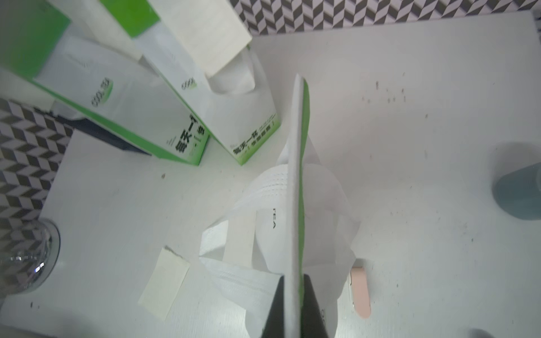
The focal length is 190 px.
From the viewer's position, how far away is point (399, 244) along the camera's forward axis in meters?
0.32

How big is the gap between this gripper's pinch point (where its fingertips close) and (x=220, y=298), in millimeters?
322

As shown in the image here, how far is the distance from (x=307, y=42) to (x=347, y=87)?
167 mm

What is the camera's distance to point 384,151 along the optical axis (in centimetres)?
36.7

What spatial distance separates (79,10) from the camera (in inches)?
9.59

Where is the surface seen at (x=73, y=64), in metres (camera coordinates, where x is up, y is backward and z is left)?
(0.134, -0.243, 0.270)

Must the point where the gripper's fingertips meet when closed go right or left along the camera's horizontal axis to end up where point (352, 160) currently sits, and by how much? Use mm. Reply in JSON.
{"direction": "right", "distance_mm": 133}

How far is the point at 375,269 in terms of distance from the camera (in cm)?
31.6

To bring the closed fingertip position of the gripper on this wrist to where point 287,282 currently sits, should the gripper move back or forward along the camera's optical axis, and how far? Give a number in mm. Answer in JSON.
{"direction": "back", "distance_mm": 26}

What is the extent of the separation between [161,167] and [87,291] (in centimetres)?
27.8

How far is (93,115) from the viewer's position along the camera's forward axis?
263mm

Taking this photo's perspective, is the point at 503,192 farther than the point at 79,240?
No

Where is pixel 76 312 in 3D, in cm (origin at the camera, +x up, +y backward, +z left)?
(-26.2, -39.0, 42.8)

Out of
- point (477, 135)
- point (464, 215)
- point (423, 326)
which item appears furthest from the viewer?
point (477, 135)

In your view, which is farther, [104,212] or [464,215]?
[104,212]

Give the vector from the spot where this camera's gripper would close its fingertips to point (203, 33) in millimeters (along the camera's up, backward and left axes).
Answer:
(205, -123, 97)

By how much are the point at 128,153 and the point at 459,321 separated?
0.73 metres

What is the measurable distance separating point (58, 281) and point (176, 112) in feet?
1.46

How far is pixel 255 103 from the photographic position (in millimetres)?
319

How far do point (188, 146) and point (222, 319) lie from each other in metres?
0.32

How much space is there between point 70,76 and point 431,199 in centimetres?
56.0

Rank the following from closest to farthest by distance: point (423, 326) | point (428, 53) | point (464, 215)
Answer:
1. point (423, 326)
2. point (464, 215)
3. point (428, 53)

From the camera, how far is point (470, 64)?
0.39 metres

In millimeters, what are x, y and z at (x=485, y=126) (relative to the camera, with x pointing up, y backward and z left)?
(86, -348, -373)

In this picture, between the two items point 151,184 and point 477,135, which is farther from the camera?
point 151,184

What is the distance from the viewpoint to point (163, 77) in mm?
241

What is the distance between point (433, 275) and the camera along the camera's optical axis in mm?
299
